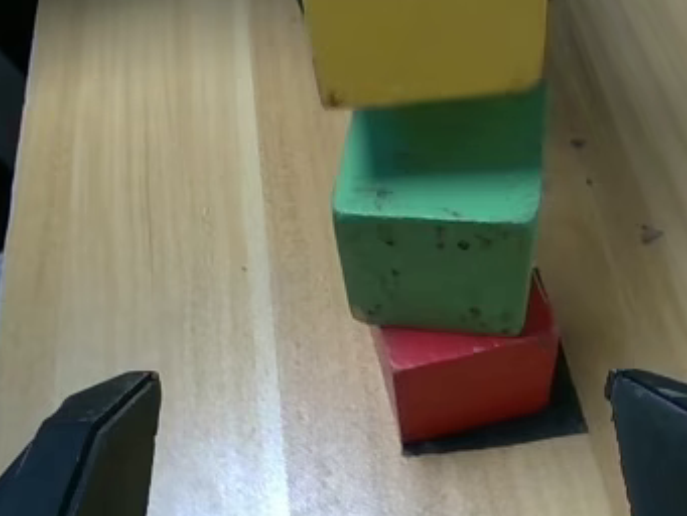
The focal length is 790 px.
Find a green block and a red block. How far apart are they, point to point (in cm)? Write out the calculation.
Green block: at (440, 178), depth ~ 14.6 cm
Red block: at (454, 383), depth ~ 18.1 cm
Gap across the image ~ 4.0 cm
Depth gap = 18.1 - 14.6 = 3.5 cm
Distance = sqrt(gap across the image**2 + depth gap**2) = sqrt(4.0**2 + 3.5**2) = 5.3 cm
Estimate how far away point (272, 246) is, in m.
0.246
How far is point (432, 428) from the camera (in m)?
0.197
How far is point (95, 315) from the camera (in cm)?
24.5
